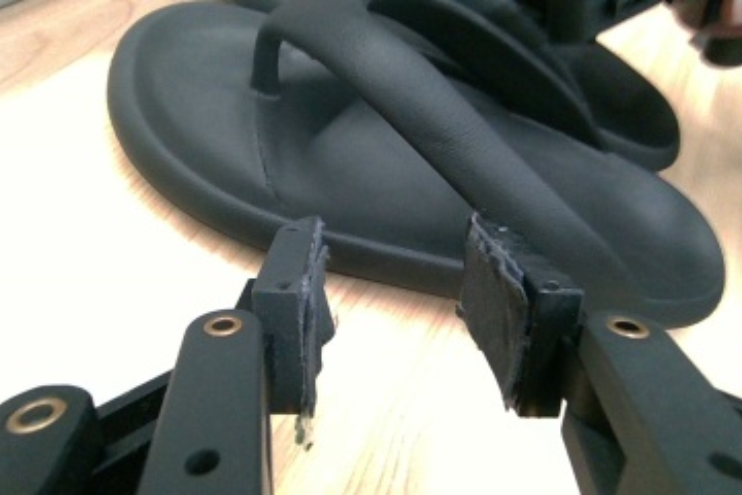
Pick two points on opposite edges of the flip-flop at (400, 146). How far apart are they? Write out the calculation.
Physical size: about 27.5 cm
Edge pixels: (110, 79), (699, 215)
Apparent size = sqrt((699 - 110)^2 + (215 - 79)^2) = 604 px
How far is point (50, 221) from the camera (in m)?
0.150
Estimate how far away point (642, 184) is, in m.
0.220
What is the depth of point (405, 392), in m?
0.161
